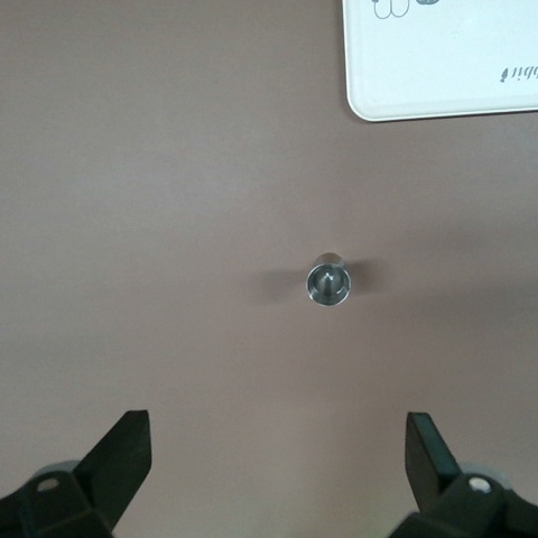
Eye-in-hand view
* **lateral correction for the jigger at (x=327, y=280):** right by 1.3 in
* **the jigger at (x=327, y=280) ahead of fingertips along the approach axis:** 12.1 in
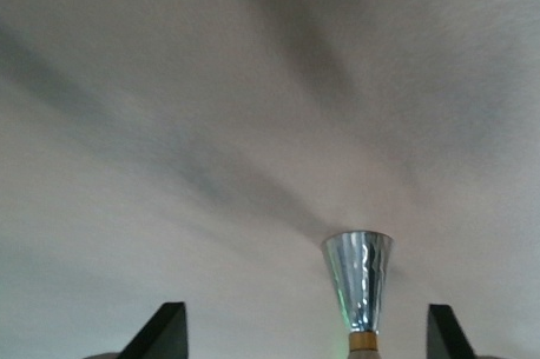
* **lateral correction for the jigger at (x=359, y=276):** right by 0.9 in
* **the jigger at (x=359, y=276) ahead of fingertips along the approach axis:** 2.9 in
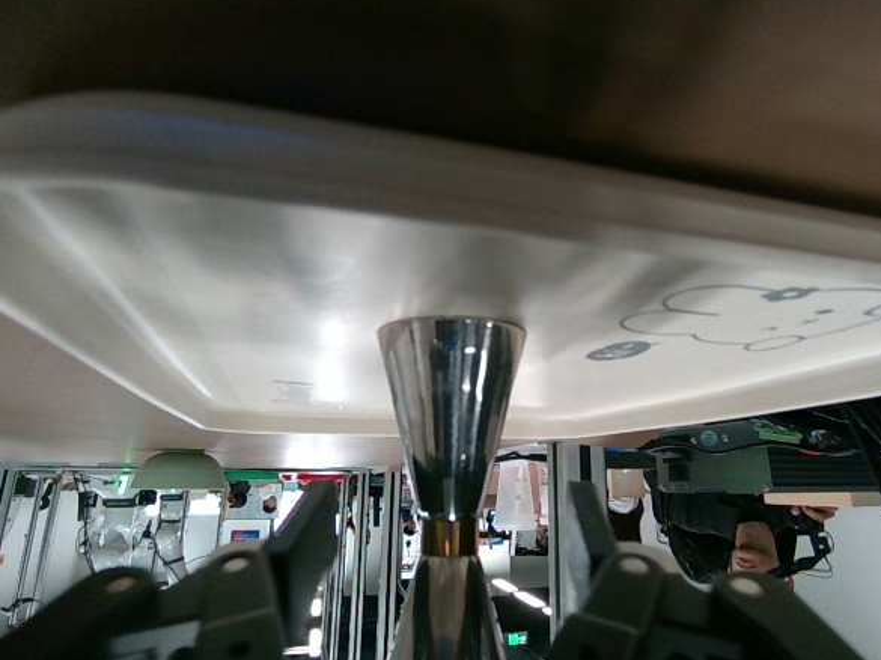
* **lateral correction for the tray at (x=228, y=243):** left by 1.3 in
